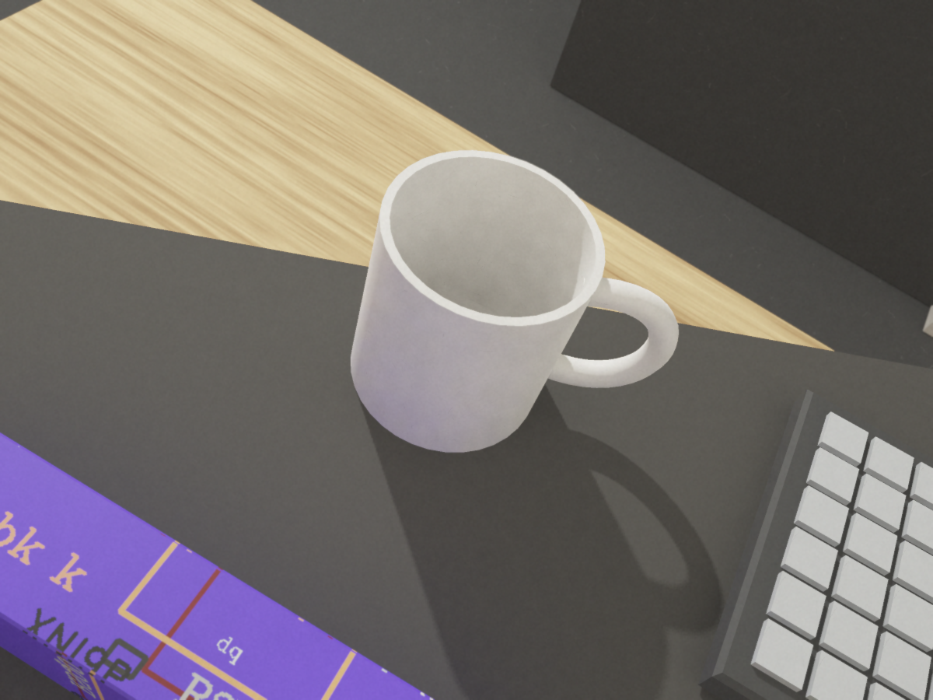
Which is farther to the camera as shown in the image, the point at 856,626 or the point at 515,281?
the point at 515,281

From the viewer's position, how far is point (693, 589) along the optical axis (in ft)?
0.983

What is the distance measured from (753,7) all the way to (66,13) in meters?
1.194

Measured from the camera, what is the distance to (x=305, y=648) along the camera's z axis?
216mm

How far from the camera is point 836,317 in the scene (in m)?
1.448

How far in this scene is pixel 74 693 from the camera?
238mm

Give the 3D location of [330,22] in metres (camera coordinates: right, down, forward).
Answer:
(-0.249, -0.599, 1.596)

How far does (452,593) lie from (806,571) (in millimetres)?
120

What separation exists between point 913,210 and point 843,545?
129.3 cm

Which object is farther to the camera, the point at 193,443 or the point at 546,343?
the point at 193,443

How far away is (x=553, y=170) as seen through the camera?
1.500 metres

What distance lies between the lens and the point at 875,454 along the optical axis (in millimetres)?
330

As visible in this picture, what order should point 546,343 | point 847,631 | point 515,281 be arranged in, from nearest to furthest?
point 546,343
point 847,631
point 515,281

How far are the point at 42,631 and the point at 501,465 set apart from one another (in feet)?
0.512

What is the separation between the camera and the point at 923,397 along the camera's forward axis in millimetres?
376

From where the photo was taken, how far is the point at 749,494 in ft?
1.074

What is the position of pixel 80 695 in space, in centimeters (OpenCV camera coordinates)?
(-10.4, 9.3, 23.5)
